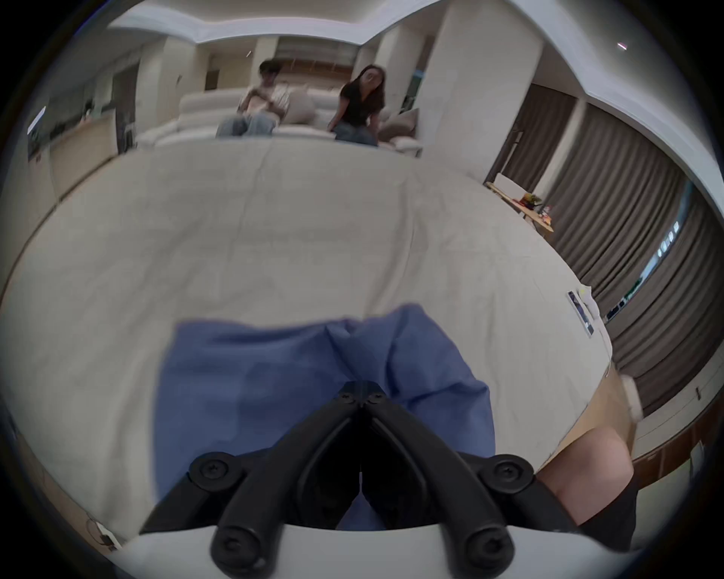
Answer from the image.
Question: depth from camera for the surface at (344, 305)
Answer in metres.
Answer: 0.2 m

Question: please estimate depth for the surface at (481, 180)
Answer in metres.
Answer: 1.9 m

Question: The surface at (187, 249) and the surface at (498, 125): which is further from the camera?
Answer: the surface at (498, 125)

